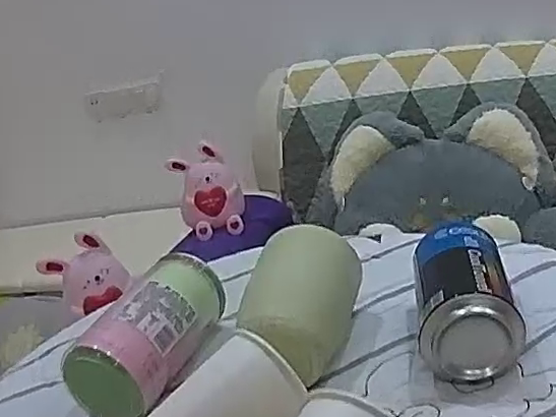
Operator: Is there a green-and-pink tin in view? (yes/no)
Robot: yes
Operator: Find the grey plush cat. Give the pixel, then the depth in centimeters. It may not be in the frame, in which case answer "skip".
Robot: <432, 183>, 101.4 cm
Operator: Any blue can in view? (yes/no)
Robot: yes
